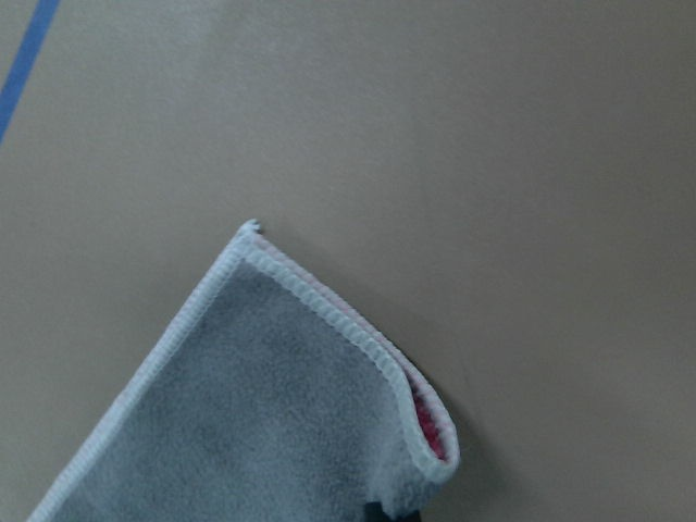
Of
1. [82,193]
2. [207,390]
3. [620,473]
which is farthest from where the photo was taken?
[82,193]

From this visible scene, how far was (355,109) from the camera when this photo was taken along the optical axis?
182 mm

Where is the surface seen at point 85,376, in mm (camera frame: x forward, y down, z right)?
(208, 49, -109)

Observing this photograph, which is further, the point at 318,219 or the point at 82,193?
the point at 82,193

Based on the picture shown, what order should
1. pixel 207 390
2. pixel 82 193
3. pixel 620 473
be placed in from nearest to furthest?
1. pixel 620 473
2. pixel 207 390
3. pixel 82 193

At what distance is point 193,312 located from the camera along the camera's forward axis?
19.1cm

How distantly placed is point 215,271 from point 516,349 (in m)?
0.112

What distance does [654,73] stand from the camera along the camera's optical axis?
0.161 m

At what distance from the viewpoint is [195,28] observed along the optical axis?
0.196m

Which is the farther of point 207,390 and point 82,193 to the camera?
point 82,193

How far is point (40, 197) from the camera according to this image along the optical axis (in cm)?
21.2

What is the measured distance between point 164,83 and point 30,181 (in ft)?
0.242

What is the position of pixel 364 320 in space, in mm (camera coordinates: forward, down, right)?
(179, 22, 6)

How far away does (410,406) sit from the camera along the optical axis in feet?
0.535

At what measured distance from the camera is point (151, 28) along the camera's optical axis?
200 mm

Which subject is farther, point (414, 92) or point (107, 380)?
point (107, 380)

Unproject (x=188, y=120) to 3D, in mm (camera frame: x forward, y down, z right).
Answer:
(197, -55, -63)

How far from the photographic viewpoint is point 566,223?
167 mm

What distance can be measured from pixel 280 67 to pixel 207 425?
136mm

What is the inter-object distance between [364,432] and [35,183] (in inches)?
6.75

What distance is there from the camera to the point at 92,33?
0.206 m

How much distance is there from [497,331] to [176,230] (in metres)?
0.127

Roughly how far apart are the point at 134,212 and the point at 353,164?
0.302ft
